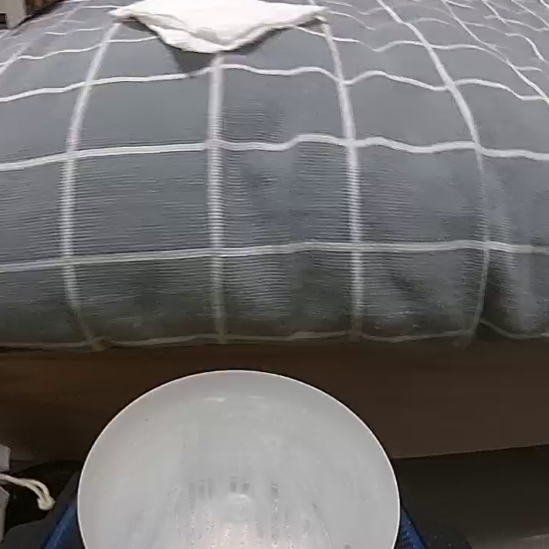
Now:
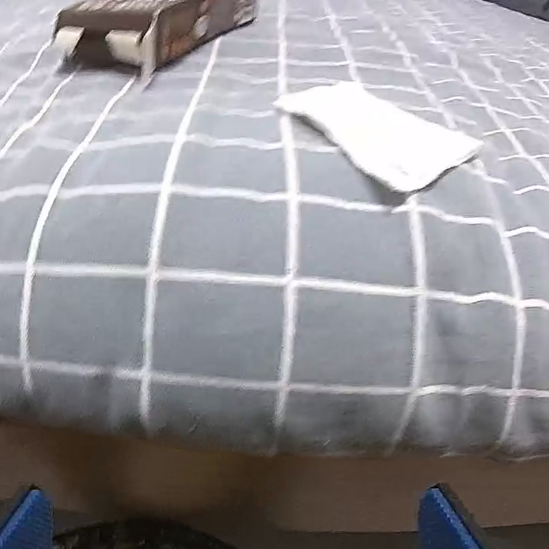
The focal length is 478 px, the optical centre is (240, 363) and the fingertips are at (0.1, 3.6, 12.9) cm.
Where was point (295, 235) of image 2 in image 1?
[81, 114]
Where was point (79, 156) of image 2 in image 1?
out of view
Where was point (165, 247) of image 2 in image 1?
out of view
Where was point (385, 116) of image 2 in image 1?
out of view
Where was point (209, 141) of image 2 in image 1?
[35, 57]
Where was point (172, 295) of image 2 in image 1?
out of view
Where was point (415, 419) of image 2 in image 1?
[229, 288]
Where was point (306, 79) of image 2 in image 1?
out of view
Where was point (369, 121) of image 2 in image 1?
[189, 4]
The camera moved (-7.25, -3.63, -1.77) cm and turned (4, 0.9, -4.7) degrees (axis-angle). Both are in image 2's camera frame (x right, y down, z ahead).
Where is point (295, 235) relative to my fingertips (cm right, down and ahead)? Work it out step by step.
In image 1: (81, 114)
Lens distortion: too large to triangulate
Estimated depth ≈ 17.2 cm
Right of the camera = (x − centre x) × depth / focal length = (295 − 240) × 17.2 / 478 = 2.0 cm
Down from the camera = (y − centre y) × depth / focal length = (235 − 363) × 17.2 / 478 = -4.6 cm
Offset = (right, down, depth) − fingertips = (2.0, -4.6, 17.2) − (0.1, 3.6, 12.9) = (1.9, -8.2, 4.3) cm
Is that point where the fingertips would close? no
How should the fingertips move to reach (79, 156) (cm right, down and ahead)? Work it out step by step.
In image 1: out of view, so can't triangulate
Estimated depth ≈ 19.9 cm
Right of the camera ≈ -7.5 cm
Down from the camera ≈ -9.7 cm
Offset = (right, down, depth) − fingertips = (-7.5, -9.7, 19.9) − (0.1, 3.6, 12.9) = (-7.6, -13.3, 7.0) cm
Is that point where the fingertips would close? no
